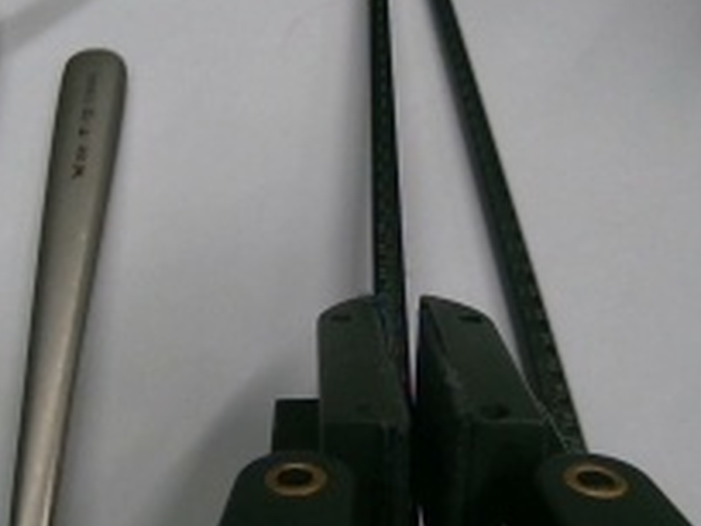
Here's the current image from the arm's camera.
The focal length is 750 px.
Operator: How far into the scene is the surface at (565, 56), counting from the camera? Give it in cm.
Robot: ~18.0 cm.
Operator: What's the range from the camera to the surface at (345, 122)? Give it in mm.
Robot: ~161 mm.
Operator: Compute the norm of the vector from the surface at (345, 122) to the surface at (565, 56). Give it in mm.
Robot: ~58 mm.
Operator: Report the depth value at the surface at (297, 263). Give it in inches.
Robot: ~5.5 in.
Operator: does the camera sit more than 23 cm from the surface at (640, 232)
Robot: No.
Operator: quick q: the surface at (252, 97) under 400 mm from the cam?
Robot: Yes.
